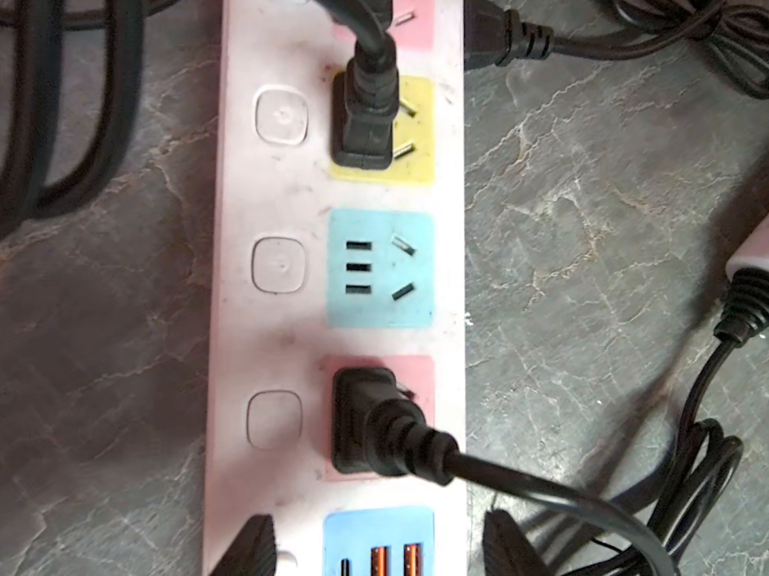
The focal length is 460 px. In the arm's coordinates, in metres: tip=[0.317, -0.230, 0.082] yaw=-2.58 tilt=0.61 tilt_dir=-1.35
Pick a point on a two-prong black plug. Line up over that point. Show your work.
Two-prong black plug: at (386, 442)
Going straight down, the gripper lands at: (349, 477)
Error right in the picture ~ 0.004 m
Error up in the picture ~ 0.015 m
Picture right, in the arm's axes = (cos(yaw), sin(yaw)) = (cos(-2.58), sin(-2.58)) = (-0.846, -0.533)
Picture up, in the arm's axes = (-sin(yaw), cos(yaw)) = (0.533, -0.846)
Move = error right * picture right + error up * picture up = 0.004 * (-0.846, -0.533) + 0.015 * (0.533, -0.846) = (0.005, -0.015) m
Target = tip + move = (0.317, -0.230) + (0.005, -0.015) = (0.322, -0.245) m
Length of the move = sqrt(0.005**2 + (-0.015)**2) = 0.016 m
Already lined up (within 0.02 m)? 0.016 < 0.02, so yes
